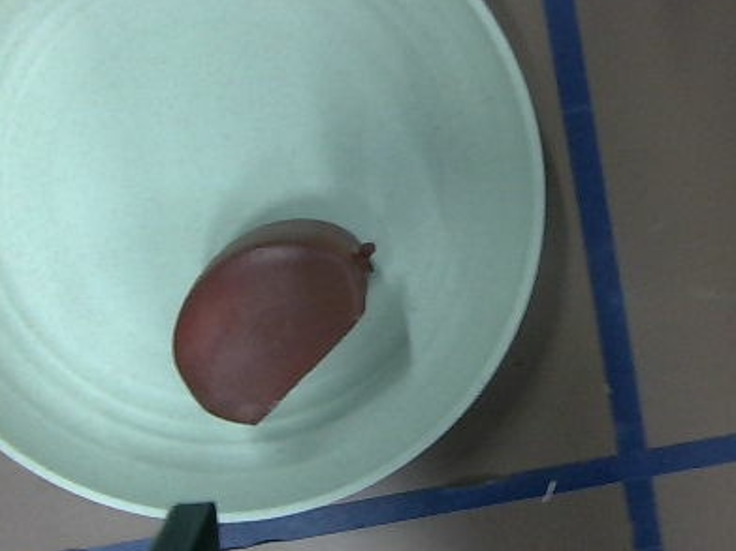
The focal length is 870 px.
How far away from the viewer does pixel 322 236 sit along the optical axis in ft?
0.84

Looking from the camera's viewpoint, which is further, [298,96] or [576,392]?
[576,392]

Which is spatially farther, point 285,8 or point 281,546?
point 281,546

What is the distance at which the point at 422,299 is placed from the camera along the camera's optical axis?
28.3 cm

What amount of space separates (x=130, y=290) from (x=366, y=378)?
81 mm

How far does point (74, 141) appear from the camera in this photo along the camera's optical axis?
0.28 m

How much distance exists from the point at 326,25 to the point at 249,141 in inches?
1.73

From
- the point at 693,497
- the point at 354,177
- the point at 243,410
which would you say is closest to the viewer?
the point at 243,410

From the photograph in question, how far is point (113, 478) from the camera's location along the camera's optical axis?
28.3 centimetres

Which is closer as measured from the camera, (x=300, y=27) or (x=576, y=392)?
(x=300, y=27)

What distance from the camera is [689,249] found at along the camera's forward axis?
0.917ft

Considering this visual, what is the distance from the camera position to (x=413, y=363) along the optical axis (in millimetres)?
284

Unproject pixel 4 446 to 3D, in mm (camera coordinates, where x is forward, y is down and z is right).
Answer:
(276, 52, -110)

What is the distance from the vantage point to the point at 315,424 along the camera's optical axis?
0.952ft

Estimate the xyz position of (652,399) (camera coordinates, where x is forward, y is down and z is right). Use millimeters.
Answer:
(291, 42, 95)

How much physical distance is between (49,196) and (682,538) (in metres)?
0.24

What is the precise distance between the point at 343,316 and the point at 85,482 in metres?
0.10

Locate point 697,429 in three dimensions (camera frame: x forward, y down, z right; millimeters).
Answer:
(293, 52, 111)

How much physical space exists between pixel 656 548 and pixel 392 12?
0.20 meters

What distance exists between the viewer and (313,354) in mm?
252

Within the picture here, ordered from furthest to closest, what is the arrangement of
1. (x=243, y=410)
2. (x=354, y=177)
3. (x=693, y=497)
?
(x=693, y=497) > (x=354, y=177) > (x=243, y=410)

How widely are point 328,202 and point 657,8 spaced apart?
12.1 centimetres

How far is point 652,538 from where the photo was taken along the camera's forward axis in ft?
0.99
